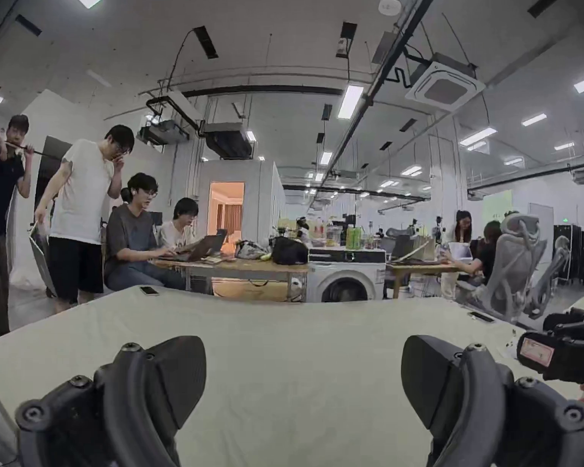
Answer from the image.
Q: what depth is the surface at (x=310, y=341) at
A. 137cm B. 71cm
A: B
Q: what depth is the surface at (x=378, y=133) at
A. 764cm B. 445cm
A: A
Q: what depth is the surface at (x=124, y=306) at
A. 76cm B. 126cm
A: A
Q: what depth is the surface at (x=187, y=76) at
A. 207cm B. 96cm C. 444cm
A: C
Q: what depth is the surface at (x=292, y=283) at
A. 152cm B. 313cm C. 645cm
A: A
